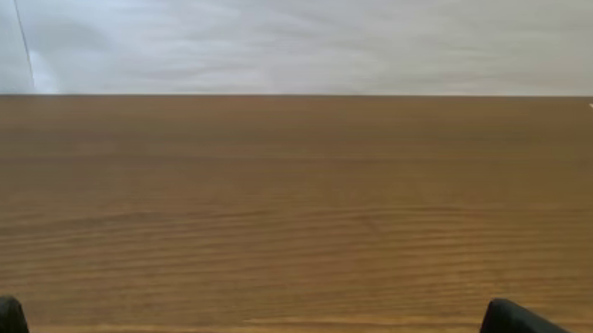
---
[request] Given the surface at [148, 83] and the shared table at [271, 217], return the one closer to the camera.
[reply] the shared table at [271, 217]
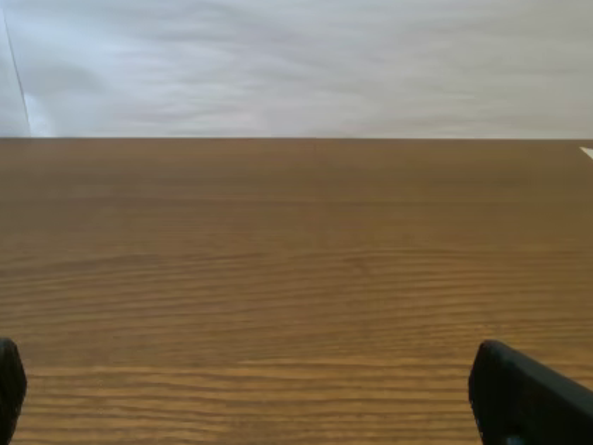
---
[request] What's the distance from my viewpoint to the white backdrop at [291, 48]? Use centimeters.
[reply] ~57.0 centimeters
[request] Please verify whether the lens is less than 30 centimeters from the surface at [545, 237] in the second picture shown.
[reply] no
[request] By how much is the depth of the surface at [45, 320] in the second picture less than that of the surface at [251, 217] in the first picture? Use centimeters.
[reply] 8.4 centimeters
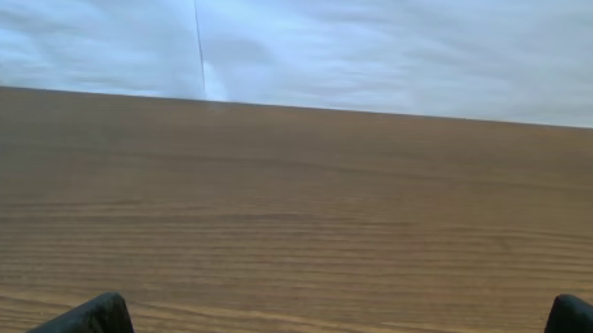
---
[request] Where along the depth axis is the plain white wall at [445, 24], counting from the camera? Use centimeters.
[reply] ~54.7 centimeters
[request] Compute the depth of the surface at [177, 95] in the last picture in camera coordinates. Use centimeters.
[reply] ~67.0 centimeters
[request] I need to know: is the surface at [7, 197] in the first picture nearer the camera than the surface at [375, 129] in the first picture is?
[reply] yes
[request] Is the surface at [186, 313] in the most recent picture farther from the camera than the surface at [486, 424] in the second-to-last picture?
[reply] yes
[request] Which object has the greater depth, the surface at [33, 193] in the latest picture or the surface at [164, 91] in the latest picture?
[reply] the surface at [164, 91] in the latest picture
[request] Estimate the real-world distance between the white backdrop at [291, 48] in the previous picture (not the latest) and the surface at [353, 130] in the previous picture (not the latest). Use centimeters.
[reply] ~14.4 centimeters
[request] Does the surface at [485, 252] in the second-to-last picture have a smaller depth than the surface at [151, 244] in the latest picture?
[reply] no
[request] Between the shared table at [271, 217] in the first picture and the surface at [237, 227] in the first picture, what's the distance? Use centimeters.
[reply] ~3.3 centimeters
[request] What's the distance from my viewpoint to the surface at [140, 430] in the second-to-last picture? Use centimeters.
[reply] ~26.3 centimeters
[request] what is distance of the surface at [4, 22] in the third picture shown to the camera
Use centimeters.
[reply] ~65.7 centimeters
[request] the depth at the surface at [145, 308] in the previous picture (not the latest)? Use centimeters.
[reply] ~34.6 centimeters
